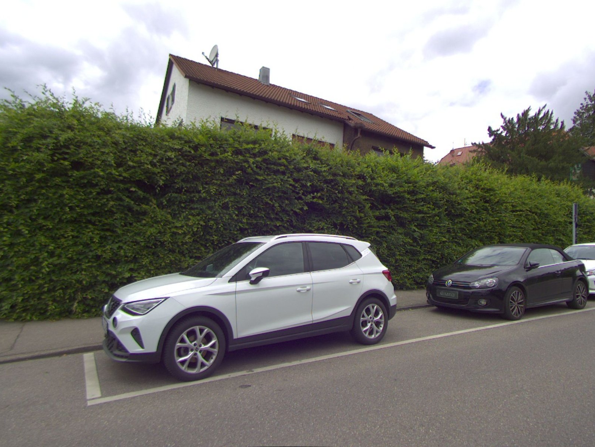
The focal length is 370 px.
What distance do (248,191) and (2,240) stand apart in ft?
15.7

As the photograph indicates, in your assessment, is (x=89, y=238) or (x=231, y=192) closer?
(x=89, y=238)

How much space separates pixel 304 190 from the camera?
10172mm

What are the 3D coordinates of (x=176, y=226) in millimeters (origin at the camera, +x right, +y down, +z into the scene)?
(-2562, 61, 7712)

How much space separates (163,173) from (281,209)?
2778 millimetres

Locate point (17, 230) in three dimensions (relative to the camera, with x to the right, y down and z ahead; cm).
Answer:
(-527, 12, 682)

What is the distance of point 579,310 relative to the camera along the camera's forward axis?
25.1ft

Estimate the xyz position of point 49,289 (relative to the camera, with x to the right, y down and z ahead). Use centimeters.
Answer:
(-457, 117, 667)

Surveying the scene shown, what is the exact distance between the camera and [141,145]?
7.70 meters

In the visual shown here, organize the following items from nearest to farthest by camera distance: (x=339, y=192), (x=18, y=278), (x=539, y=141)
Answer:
(x=18, y=278), (x=339, y=192), (x=539, y=141)

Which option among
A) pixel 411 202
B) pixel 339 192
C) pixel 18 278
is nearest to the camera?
pixel 18 278

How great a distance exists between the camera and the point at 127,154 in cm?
757

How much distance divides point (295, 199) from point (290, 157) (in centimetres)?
106

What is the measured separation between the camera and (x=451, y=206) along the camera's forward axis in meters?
12.0

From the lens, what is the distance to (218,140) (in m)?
8.74

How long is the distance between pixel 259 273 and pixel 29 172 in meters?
5.60

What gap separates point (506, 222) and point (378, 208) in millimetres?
6236

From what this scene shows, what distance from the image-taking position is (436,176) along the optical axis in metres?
12.1

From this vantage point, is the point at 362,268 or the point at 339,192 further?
the point at 339,192

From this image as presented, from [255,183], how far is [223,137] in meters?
1.38

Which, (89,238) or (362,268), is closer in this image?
(362,268)

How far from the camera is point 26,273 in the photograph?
6.53m

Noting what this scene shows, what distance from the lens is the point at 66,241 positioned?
681 centimetres
